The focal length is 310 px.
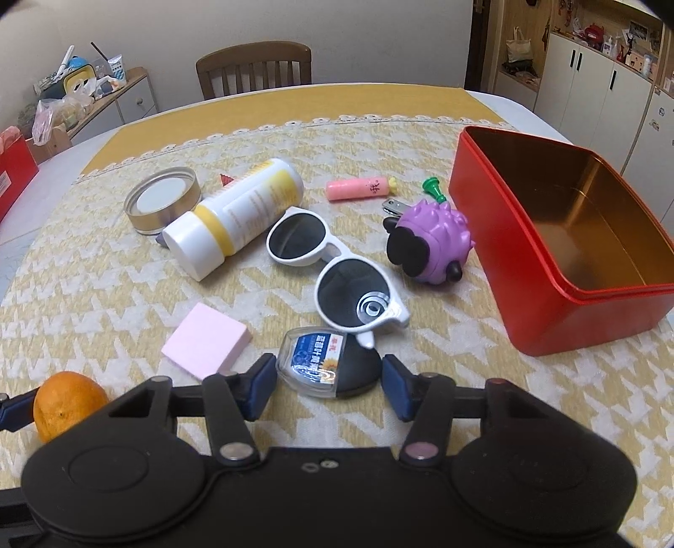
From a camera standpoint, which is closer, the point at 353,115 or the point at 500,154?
the point at 500,154

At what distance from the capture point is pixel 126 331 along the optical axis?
188 mm

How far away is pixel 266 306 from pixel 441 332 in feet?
0.364

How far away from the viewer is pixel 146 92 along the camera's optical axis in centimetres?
85.1

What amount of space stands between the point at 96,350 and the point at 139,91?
108.7 centimetres

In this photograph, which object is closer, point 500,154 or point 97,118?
point 500,154

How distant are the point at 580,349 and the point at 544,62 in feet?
9.973

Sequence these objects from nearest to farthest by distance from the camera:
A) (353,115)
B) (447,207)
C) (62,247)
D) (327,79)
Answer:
(447,207)
(62,247)
(353,115)
(327,79)

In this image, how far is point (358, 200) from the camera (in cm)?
25.9

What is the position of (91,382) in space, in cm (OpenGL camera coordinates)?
(-13.2, -5.2, -13.0)

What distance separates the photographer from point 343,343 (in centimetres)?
14.6

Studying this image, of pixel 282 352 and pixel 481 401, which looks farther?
pixel 282 352

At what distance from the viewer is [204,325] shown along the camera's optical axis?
0.176 metres

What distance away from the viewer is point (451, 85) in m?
1.064

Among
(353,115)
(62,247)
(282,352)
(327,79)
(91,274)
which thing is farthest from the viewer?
(327,79)

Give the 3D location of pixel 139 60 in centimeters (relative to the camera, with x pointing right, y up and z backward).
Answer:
(-72.6, 86.4, -78.3)

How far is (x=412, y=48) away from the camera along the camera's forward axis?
931 mm

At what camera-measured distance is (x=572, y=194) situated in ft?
0.858

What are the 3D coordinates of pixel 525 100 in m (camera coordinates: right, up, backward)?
(1.651, 1.588, -1.925)

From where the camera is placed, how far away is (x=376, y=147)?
0.319 metres

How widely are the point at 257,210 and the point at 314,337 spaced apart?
0.107 meters

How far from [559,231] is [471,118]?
241 millimetres

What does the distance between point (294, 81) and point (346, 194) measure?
931mm
